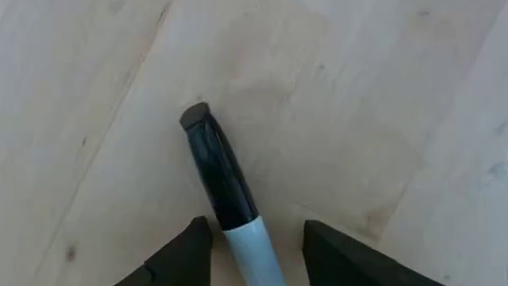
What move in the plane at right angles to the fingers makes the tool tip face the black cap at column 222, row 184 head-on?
left 1.0 cm, up 1.9 cm
